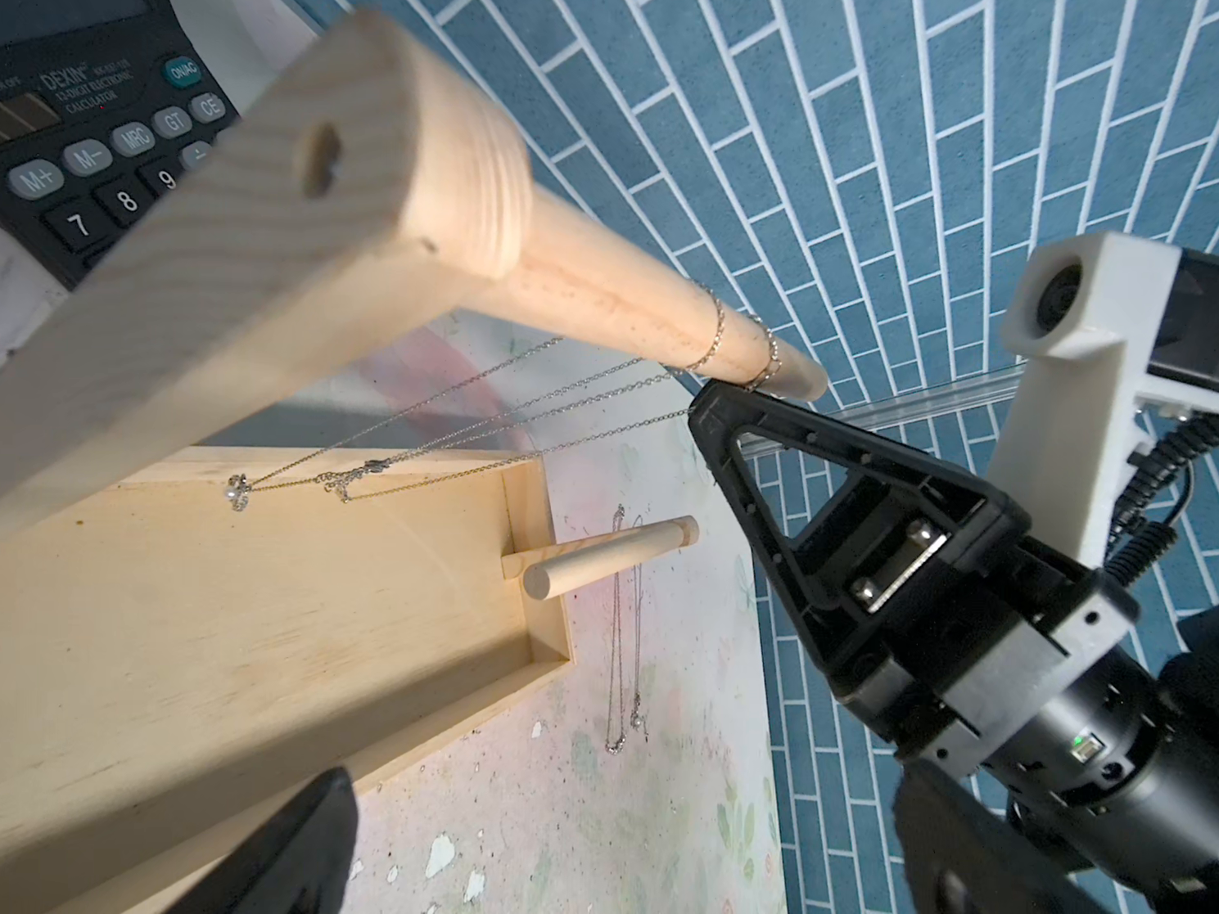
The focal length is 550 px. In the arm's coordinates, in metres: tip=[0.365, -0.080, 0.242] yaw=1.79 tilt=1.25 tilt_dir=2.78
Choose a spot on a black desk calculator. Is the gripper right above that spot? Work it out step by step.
Black desk calculator: pixel (41, 80)
Where the gripper would land: (94, 757)
Gap right in the picture ≈ -0.096 m
Gap up in the picture ≈ 0.215 m
Picture right, in the arm's axes = (cos(yaw), sin(yaw)) = (cos(1.79), sin(1.79)) = (-0.217, 0.976)
Picture up, in the arm's axes = (-sin(yaw), cos(yaw)) = (-0.976, -0.217)
Move = gap right × picture right + gap up × picture up = -0.096 × (-0.217, 0.976) + 0.215 × (-0.976, -0.217) = (-0.189, -0.140) m
Target = tip + move = (0.365, -0.080) + (-0.189, -0.140) = (0.176, -0.220) m
Distance to move = √((-0.189)² + (-0.140)²) = 0.235 m
Lined up (within 0.02 m)? 0.235 ≥ 0.02, so no
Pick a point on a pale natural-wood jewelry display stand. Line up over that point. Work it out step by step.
Pale natural-wood jewelry display stand: pixel (133, 653)
Where the gripper would land: (94, 757)
Gap right in the picture ≈ 0.001 m
Gap up in the picture ≈ 0.035 m
Picture right, in the arm's axes = (cos(yaw), sin(yaw)) = (cos(1.79), sin(1.79)) = (-0.217, 0.976)
Picture up, in the arm's axes = (-sin(yaw), cos(yaw)) = (-0.976, -0.217)
Move = gap right × picture right + gap up × picture up = 0.001 × (-0.217, 0.976) + 0.035 × (-0.976, -0.217) = (-0.034, -0.007) m
Target = tip + move = (0.365, -0.080) + (-0.034, -0.007) = (0.331, -0.087) m
Distance to move = √((-0.034)² + (-0.007)²) = 0.035 m
Lined up before the move (within 0.02 m)? 0.035 ≥ 0.02, so no
